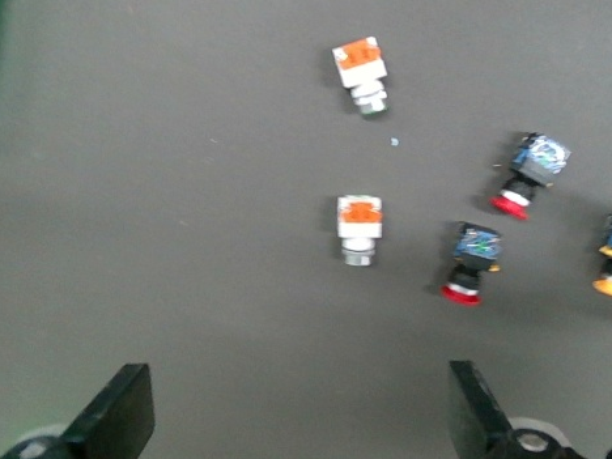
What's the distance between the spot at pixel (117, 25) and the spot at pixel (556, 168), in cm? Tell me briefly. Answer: Roughly 41.2 cm.
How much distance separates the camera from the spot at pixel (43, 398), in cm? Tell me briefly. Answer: Close to 55.9 cm.
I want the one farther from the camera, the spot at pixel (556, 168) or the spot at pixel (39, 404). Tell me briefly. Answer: Probably the spot at pixel (39, 404).
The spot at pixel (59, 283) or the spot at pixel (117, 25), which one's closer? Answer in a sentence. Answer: The nearer one is the spot at pixel (117, 25).
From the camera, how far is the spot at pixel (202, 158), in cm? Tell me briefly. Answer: Close to 47.9 cm.
